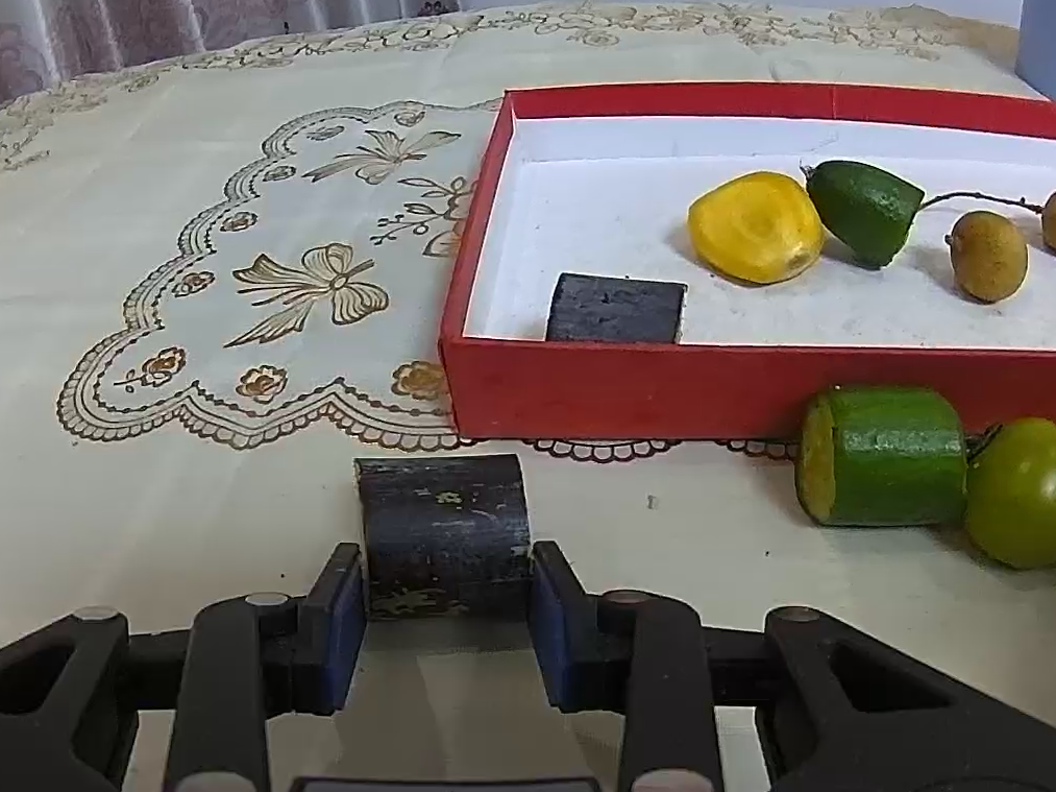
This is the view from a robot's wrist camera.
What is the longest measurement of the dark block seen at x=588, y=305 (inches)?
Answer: I make the dark block seen at x=588, y=305 about 1.3 inches.
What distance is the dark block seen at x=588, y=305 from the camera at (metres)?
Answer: Somewhere near 0.195 metres.
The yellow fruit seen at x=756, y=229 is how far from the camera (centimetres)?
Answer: It's roughly 24.0 centimetres from the lens.
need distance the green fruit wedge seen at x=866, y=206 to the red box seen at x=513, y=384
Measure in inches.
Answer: Just about 5.6 inches.
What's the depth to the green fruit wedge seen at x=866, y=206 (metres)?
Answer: About 0.231 metres from the camera.
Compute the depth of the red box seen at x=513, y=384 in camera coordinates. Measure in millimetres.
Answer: Roughly 198 millimetres from the viewpoint.
